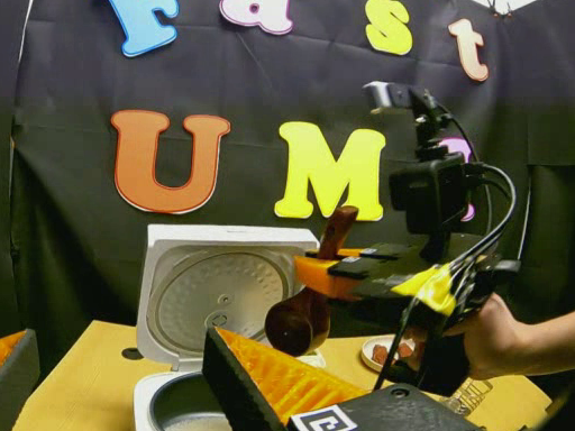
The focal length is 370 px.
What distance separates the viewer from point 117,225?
83.0cm

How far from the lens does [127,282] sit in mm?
856

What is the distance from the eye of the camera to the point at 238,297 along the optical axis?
44.7cm

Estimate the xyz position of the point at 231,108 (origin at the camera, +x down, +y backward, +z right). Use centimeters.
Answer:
(-31.7, -89.5, -13.4)

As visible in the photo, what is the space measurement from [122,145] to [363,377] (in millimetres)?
866

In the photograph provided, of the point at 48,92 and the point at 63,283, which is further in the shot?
the point at 63,283

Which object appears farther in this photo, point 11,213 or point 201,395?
point 11,213

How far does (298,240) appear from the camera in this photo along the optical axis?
0.440 meters

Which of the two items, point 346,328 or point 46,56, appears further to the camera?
point 346,328

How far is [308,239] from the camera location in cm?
45.2

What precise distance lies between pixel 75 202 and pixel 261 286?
60.9 centimetres

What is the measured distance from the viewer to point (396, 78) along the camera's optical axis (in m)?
1.014

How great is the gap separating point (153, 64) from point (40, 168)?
439 millimetres

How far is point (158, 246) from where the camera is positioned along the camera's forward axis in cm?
36.1

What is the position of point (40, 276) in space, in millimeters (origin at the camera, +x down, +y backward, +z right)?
(207, -779, -636)

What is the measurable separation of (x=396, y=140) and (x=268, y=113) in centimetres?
41.8

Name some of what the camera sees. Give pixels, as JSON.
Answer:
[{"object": "dark wooden spoon", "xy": [306, 314]}]

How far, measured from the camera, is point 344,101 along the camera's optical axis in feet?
3.231
